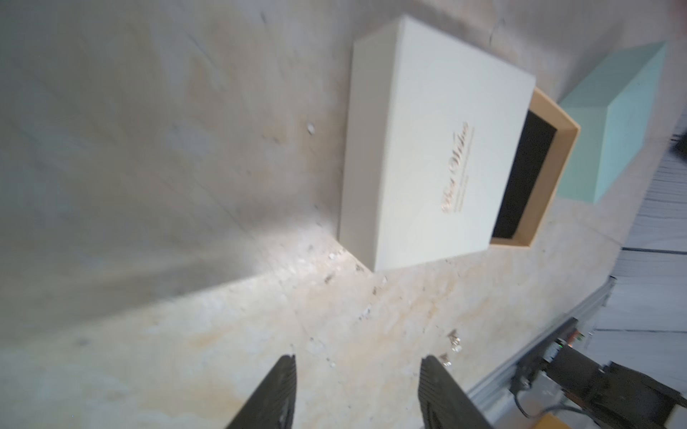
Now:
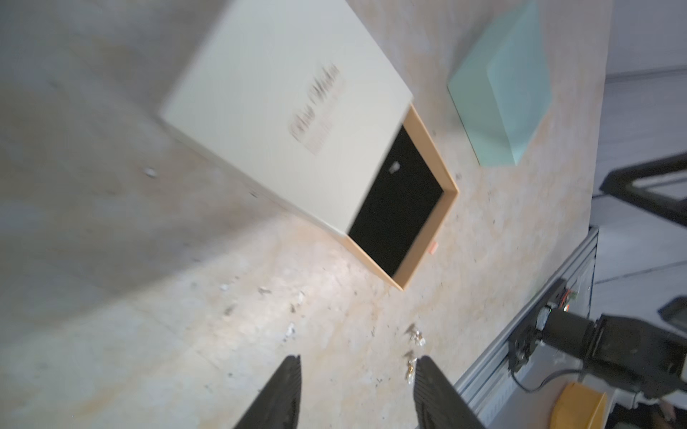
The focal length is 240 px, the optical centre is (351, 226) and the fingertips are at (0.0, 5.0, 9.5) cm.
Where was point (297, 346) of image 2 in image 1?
[367, 326]
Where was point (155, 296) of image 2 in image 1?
[279, 251]
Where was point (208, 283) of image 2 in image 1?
[321, 249]
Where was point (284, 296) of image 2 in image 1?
[372, 278]
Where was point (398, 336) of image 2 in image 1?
[441, 338]
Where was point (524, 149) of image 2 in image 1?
[604, 190]
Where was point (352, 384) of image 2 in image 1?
[394, 372]
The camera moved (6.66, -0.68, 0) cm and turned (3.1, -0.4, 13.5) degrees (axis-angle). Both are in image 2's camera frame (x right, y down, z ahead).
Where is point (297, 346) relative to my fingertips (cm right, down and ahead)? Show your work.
Match in image 1: (367, 326)
Lens distortion: small
Corrected for the turn = (367, 326) rotated by (-3.1, 0.4, -13.5) degrees = (394, 335)
Shift in x = 394 - 297 = 97 px
Pixels from centre = 394 - 351 = 43 px
Depth = (focal length · move right - pixels from centre · move ahead) / shift = (240 · 6.66 - 43 · 0) / 97 = (1598.4 - 0) / 97 = 1598.4 / 97 = 16.5 cm
Right of the camera ≈ -3.8 cm
Down from the camera ≈ 7.7 cm
Offset = (right, down, depth) - fingertips = (-3.8, 7.7, 16.5) - (0.0, 5.0, 9.5) = (-3.8, 2.7, 7.0) cm
Between the fingers? no
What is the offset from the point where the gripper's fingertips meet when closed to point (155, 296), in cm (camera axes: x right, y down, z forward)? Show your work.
Match in image 1: (279, 251)
Lens distortion: small
Corrected for the turn = (279, 251) rotated by (-3.1, 0.4, -13.5) degrees = (290, 280)
Shift in x = 290 - 155 = 135 px
Pixels from centre = 290 - 351 = -61 px
Depth = (focal length · move right - pixels from centre · move ahead) / shift = (240 · 6.66 - (-61) · 0) / 135 = (1598.4 - 0) / 135 = 1598.4 / 135 = 11.8 cm
Right of the camera ≈ -9.6 cm
Down from the camera ≈ 3.2 cm
Offset = (right, down, depth) - fingertips = (-9.6, 3.2, 11.8) - (0.0, 5.0, 9.5) = (-9.6, -1.8, 2.3) cm
Between the fingers? no
